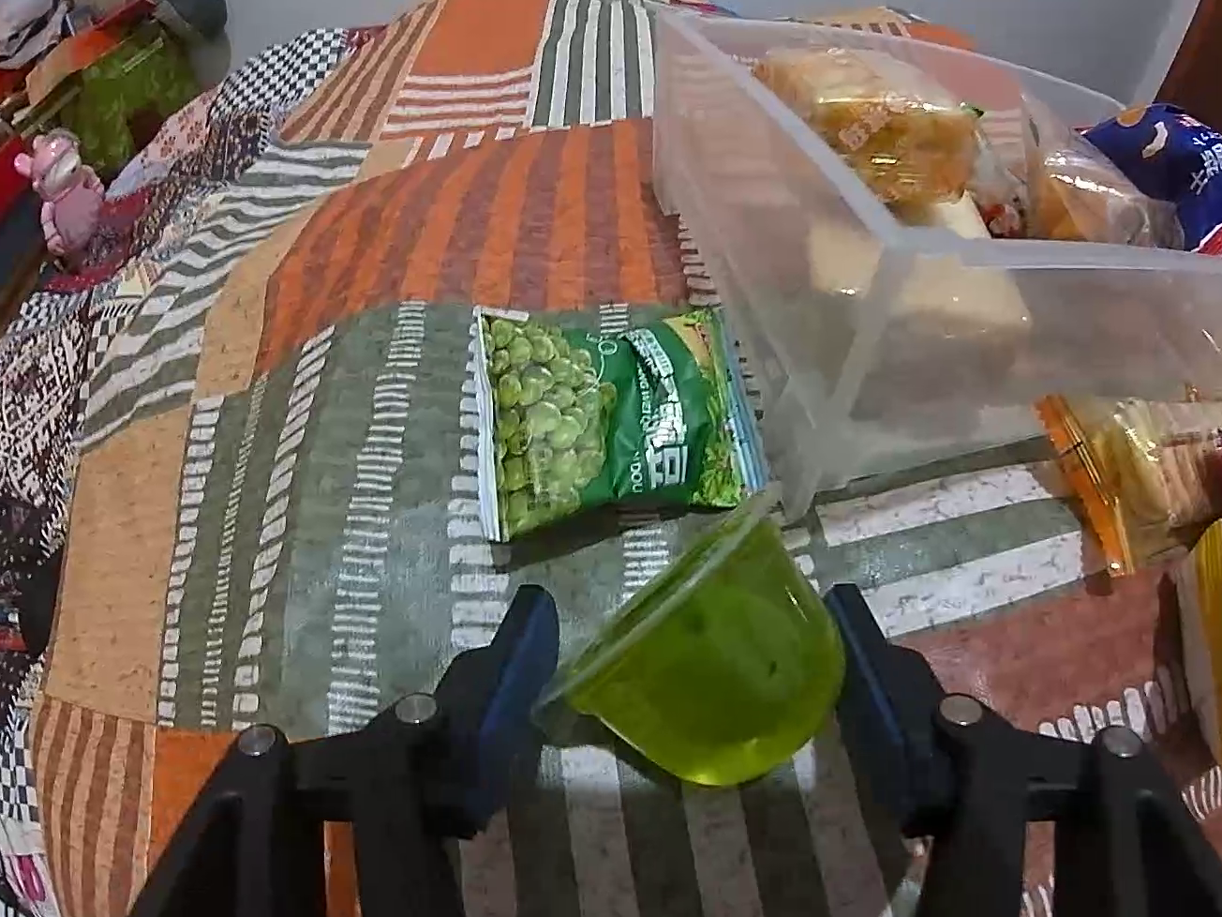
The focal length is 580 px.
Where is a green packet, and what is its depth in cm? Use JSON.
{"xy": [588, 417], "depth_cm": 12.5}
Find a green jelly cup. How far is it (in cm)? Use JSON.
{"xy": [719, 667], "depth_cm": 8.7}
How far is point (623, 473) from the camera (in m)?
0.13
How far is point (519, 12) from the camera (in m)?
0.42
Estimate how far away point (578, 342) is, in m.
0.14
